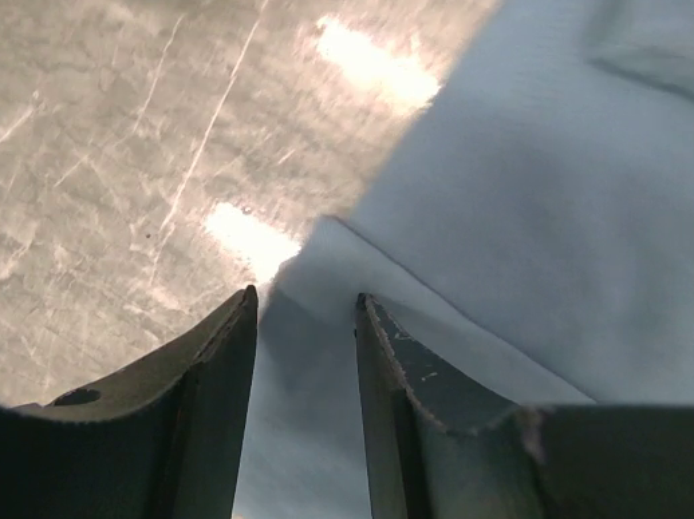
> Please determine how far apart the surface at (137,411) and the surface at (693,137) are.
142 mm
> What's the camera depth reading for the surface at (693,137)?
134 mm
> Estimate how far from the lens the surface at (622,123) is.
136 mm
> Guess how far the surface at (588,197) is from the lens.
141 mm
